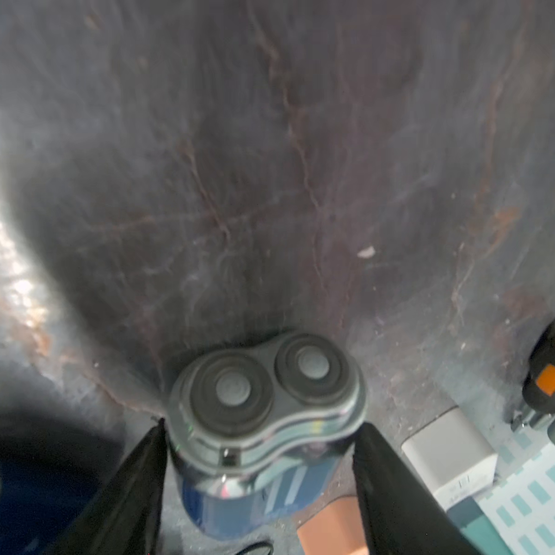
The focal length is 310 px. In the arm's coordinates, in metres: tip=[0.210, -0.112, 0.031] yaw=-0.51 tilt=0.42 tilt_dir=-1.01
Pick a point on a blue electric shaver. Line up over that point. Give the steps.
Blue electric shaver: at (266, 385)
Going straight down, the gripper lands at: (257, 444)
Error right in the image: about 0.002 m
Error up in the image: about 0.029 m
Image right, in the arm's axes = (cos(yaw), sin(yaw)) = (cos(-0.51), sin(-0.51)) = (0.873, -0.488)
Image up, in the arm's axes = (-sin(yaw), cos(yaw)) = (0.488, 0.873)
Move = error right * image right + error up * image up = 0.002 * (0.873, -0.488) + 0.029 * (0.488, 0.873) = (0.016, 0.024) m
Target = tip + move = (0.210, -0.112) + (0.016, 0.024) = (0.226, -0.088) m
Length of the move = sqrt(0.016^2 + 0.024^2) = 0.029 m
Lined up to begin with (within 0.02 m)? 0.029 >= 0.02, so no
